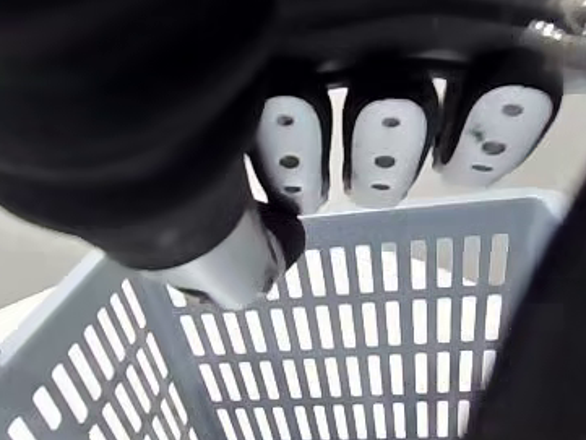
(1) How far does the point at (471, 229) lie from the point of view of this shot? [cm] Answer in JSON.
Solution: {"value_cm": 26.2}
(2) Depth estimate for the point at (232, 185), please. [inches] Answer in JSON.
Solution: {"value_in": 3.0}
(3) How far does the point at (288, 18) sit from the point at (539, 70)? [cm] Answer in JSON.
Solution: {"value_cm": 3.9}
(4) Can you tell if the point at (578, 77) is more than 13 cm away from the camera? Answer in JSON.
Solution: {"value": false}
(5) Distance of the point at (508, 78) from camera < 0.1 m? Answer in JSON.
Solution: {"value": true}
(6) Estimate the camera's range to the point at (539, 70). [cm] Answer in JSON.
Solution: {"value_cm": 7.4}
